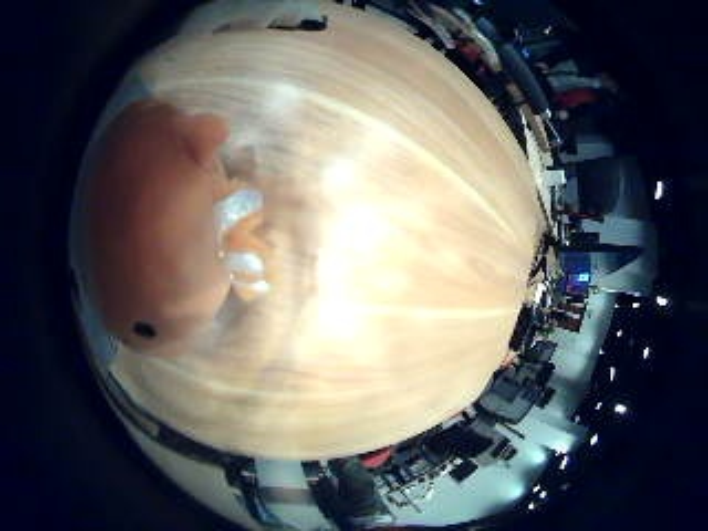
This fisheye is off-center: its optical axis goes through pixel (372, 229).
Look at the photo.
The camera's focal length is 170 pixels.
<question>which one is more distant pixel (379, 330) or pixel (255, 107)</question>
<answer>pixel (379, 330)</answer>
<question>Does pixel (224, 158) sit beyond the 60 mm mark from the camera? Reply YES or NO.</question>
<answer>YES</answer>
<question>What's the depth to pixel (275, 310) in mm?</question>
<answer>111 mm</answer>
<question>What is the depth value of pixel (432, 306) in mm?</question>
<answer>176 mm</answer>
